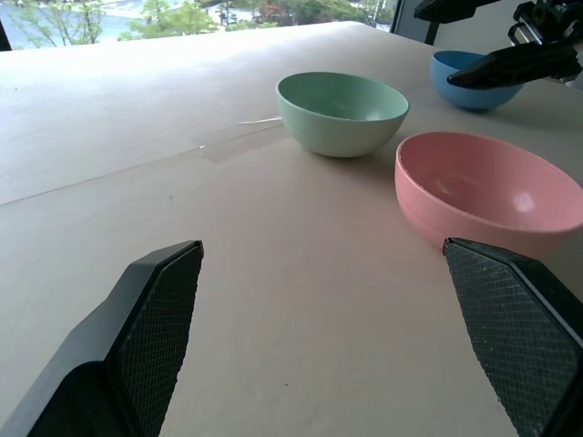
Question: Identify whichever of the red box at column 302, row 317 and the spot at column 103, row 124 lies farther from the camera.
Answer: No red box in view, so I can't say.

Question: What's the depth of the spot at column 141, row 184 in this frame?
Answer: 310 mm

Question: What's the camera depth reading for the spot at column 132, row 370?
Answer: 63 mm

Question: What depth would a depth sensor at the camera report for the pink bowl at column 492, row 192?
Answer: 305 mm

